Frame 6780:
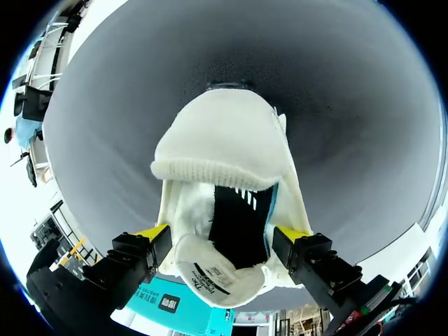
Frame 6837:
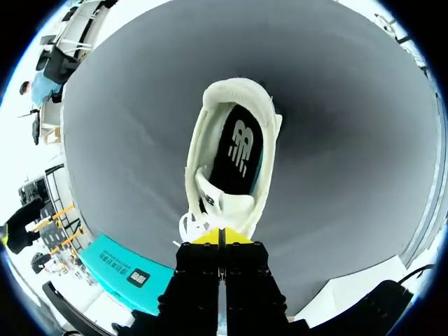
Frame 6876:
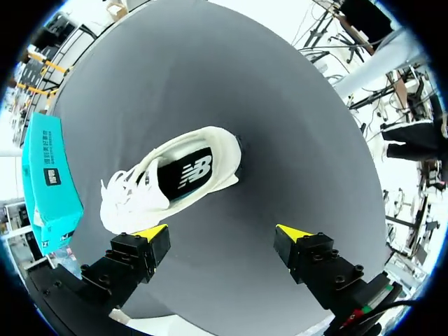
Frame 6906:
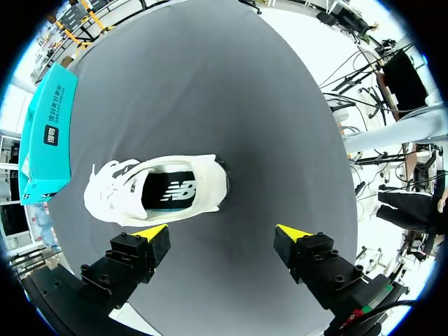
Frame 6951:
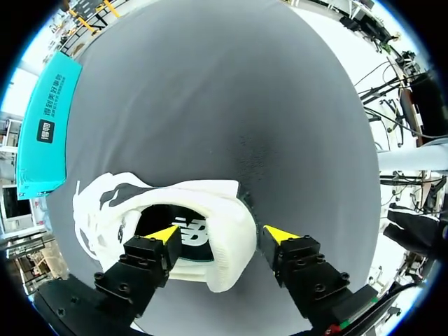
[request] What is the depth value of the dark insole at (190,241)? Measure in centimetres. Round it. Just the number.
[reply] 13
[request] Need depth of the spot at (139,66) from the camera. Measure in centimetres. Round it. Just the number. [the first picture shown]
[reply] 13
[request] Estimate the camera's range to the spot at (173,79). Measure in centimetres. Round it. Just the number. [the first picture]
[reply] 13
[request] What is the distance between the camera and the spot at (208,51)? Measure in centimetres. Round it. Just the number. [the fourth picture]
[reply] 26
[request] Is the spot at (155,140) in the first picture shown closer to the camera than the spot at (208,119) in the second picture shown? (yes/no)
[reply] No.
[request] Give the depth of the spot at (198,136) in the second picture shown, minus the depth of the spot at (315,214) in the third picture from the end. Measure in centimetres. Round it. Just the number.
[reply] -10
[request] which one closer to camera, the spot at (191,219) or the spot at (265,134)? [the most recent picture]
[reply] spot at (191,219)
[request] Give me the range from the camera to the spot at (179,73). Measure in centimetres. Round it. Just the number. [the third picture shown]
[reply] 24
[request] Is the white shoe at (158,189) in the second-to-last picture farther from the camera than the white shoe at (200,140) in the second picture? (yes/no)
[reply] Yes.
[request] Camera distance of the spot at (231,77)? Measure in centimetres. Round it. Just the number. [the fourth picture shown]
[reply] 25
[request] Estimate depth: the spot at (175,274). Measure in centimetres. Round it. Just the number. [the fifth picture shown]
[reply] 11
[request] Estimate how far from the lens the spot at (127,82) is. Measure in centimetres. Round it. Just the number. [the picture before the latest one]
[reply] 25
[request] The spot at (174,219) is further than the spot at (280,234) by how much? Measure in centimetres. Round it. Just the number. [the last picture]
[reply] 5
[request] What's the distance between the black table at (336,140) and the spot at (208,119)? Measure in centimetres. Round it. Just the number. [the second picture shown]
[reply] 18
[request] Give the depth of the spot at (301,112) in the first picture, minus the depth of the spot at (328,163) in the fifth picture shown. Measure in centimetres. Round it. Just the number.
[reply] -5
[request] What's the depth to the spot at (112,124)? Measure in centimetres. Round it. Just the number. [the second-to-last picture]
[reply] 25
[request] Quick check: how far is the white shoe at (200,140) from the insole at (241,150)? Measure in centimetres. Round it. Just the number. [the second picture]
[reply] 5
